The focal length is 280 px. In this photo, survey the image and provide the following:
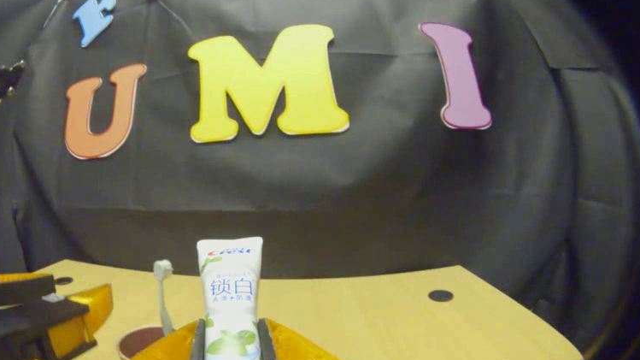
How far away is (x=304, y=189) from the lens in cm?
56.9

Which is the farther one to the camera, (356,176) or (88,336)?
(356,176)

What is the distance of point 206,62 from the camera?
1.935ft

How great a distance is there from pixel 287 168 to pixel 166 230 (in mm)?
321

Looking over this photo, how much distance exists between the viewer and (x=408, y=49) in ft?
1.887

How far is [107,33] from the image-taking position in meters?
0.592

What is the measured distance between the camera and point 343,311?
16.94 inches

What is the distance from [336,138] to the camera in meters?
0.578

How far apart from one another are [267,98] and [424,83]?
0.363m

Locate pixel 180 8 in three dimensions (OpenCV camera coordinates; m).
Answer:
(-0.362, -0.618, 0.603)

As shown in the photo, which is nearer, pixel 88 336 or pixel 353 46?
pixel 88 336

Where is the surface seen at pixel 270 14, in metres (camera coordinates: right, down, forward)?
(-0.090, -0.509, 0.606)

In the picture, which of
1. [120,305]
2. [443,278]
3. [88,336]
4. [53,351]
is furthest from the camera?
[443,278]

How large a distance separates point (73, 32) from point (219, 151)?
917 millimetres

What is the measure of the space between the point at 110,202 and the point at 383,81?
2.424 feet

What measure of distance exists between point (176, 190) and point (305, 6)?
25.43 inches

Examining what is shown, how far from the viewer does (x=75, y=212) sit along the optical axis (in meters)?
0.526

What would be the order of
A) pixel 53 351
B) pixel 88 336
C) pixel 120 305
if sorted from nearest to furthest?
pixel 53 351 < pixel 88 336 < pixel 120 305

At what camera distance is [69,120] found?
0.558 metres

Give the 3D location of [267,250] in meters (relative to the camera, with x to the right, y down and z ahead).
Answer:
(-0.110, 0.174, 0.574)

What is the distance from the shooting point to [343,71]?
58.5cm

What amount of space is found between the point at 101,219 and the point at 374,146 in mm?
698
